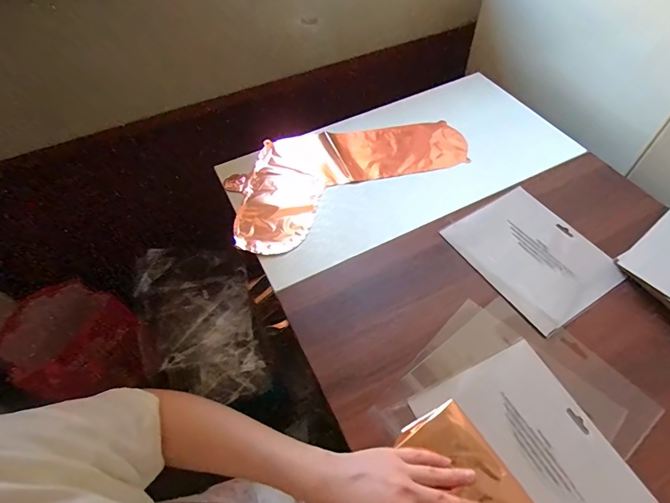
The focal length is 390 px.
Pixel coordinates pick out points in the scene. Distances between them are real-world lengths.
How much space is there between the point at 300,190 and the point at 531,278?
14.75 inches

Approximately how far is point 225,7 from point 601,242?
88.0 cm

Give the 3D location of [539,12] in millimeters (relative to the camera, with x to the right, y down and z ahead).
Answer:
(463, -542, 875)

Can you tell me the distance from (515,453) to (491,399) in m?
0.055

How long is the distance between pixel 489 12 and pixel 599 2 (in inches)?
8.74

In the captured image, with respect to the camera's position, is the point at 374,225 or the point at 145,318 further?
the point at 145,318

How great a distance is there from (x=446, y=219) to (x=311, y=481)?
401 mm

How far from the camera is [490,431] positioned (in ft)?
1.356

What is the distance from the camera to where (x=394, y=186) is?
64.1 cm

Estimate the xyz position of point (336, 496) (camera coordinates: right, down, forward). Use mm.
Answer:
(1, 221, 349)

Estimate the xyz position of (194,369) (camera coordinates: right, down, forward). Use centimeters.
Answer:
(-31.8, 26.8, 87.6)

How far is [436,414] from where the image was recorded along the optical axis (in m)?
0.425

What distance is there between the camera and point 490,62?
37.87 inches

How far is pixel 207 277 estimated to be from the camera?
1042mm

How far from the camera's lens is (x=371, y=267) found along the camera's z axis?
54.8 centimetres

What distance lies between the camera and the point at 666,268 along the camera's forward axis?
49.8cm

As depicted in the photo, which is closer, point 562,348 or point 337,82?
point 562,348

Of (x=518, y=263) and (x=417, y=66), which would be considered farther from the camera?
(x=417, y=66)

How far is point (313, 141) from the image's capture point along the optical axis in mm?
708

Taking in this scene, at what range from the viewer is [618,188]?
0.609 m

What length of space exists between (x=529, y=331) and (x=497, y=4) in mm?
786

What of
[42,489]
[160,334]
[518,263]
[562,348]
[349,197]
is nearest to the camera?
[42,489]

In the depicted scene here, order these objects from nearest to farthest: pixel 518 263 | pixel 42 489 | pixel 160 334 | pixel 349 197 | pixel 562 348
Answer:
1. pixel 42 489
2. pixel 562 348
3. pixel 518 263
4. pixel 349 197
5. pixel 160 334
